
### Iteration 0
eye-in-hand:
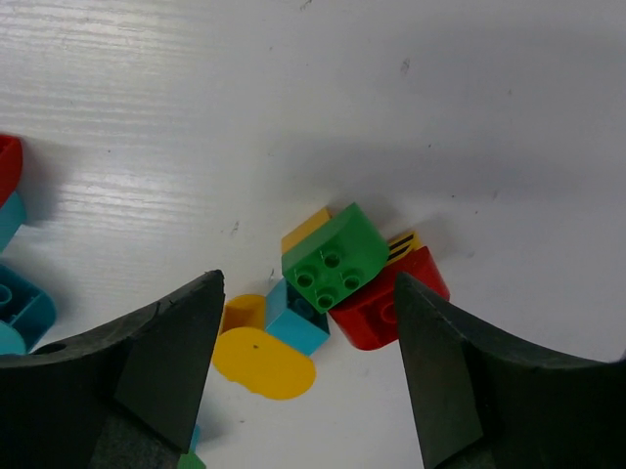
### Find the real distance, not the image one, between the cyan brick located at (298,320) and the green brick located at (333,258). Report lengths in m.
Approx. 0.044m

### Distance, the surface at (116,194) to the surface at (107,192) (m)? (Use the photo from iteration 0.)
Approx. 0.005m


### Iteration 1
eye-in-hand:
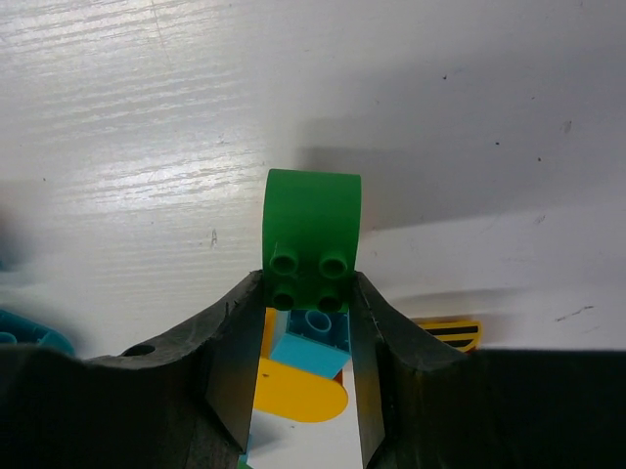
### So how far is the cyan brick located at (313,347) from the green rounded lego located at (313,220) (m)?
Approx. 0.065m

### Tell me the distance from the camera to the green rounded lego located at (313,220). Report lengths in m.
Approx. 0.126m


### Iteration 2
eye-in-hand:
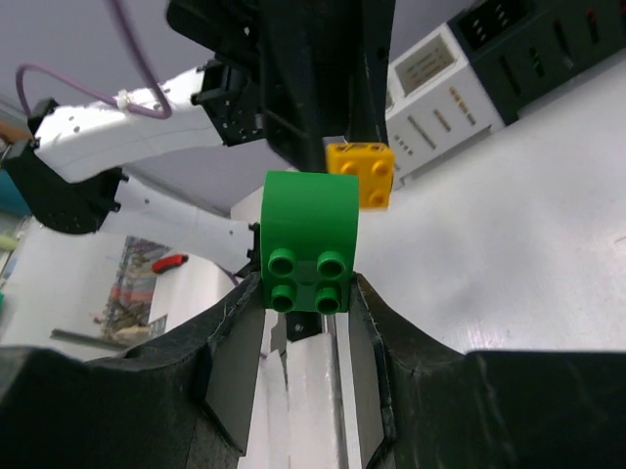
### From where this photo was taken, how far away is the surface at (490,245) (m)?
Approx. 0.484m

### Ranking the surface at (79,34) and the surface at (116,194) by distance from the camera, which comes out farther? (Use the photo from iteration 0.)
The surface at (116,194)


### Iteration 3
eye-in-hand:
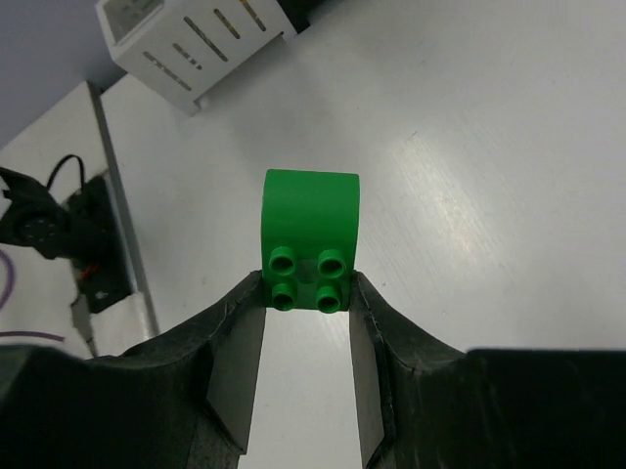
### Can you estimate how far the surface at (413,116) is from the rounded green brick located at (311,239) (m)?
Approx. 0.331m

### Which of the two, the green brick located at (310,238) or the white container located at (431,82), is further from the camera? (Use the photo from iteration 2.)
The white container

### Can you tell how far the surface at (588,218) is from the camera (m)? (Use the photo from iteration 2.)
Approx. 0.421m

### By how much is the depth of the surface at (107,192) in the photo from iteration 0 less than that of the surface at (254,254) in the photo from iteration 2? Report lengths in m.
0.366m

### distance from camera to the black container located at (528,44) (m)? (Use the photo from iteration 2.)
Approx. 0.441m

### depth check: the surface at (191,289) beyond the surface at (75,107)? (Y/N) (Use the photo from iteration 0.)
N

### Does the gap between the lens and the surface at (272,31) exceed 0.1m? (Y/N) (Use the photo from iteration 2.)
Y

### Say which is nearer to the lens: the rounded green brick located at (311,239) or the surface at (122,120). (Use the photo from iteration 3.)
The rounded green brick located at (311,239)

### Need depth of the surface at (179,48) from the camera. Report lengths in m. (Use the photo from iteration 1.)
Approx. 0.129m

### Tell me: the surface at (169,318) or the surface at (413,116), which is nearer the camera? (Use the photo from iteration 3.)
The surface at (413,116)

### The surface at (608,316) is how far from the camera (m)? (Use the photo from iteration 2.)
Approx. 0.373m

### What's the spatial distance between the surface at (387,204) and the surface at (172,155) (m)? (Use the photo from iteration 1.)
Approx. 0.089m

